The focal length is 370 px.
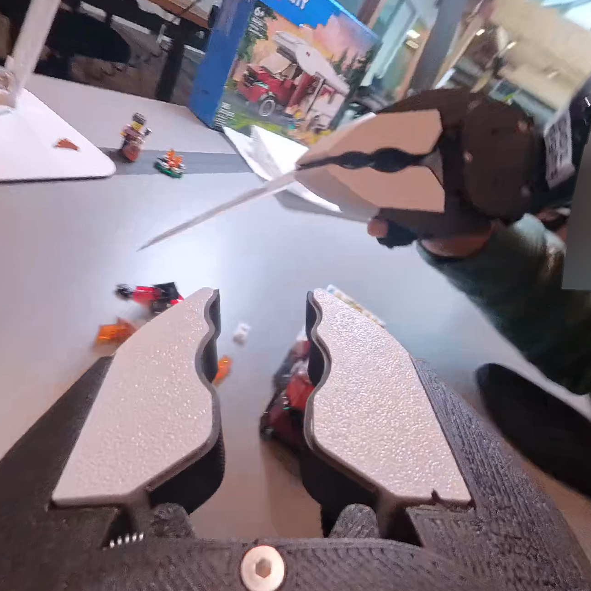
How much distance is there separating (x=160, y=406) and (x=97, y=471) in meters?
0.017

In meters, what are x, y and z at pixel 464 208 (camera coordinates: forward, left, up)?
(0.243, -0.103, 0.053)

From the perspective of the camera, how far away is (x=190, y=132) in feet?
1.749

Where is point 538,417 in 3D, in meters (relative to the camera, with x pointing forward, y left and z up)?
(0.376, -0.235, -0.122)

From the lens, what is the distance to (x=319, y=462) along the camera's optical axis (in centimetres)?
6.9

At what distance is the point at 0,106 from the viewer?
0.308 meters

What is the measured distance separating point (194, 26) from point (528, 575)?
92.73 inches

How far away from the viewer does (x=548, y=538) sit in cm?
5.9

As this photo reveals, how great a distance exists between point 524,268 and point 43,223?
0.374 metres

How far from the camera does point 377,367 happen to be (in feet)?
0.302

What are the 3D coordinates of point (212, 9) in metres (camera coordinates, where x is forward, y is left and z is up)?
(0.652, 0.148, 0.484)

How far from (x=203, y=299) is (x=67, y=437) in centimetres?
5.8

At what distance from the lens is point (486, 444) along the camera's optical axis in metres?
0.074

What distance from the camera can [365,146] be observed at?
233 millimetres

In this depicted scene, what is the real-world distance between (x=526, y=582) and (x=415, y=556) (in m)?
0.017

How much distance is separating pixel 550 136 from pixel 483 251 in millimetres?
96

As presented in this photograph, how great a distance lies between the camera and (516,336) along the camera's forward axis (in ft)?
1.264

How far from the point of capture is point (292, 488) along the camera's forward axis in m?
0.192
